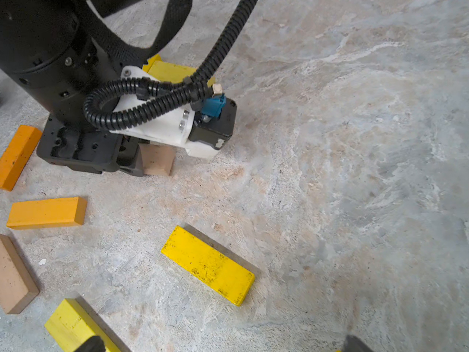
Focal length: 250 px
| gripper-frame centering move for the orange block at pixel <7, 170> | left by 28.2cm, down by 2.4cm |
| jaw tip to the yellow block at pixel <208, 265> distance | 14.3cm |
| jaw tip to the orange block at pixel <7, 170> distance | 37.8cm |
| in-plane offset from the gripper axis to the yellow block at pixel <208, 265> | left by 1.1cm, down by 6.8cm |
